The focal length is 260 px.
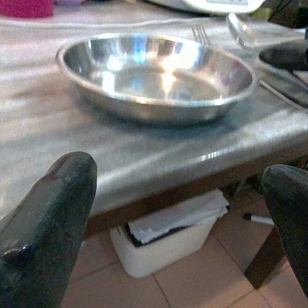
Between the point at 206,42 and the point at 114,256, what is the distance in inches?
29.73

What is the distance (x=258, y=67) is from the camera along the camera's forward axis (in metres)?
0.290

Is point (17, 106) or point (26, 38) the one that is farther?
point (26, 38)

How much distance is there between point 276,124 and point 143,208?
4.87 inches

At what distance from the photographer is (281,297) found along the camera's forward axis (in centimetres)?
81.2

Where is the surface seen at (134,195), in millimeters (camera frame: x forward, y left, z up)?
(149, 11, -24)

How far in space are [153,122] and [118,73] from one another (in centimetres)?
7.7

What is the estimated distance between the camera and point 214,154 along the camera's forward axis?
168 mm

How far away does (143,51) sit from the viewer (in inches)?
9.96

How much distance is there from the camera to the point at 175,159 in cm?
15.6

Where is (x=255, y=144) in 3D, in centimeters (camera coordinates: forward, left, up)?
(18.4, -7.3, 0.7)

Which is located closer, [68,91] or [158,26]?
[68,91]

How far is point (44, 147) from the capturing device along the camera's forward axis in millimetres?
151

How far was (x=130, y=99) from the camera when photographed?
160mm

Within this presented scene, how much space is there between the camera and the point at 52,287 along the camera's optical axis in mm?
67

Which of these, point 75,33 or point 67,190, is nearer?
point 67,190

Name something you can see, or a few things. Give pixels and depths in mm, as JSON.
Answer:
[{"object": "plate", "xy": [156, 76], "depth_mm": 238}, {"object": "white bin", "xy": [166, 231], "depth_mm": 675}]
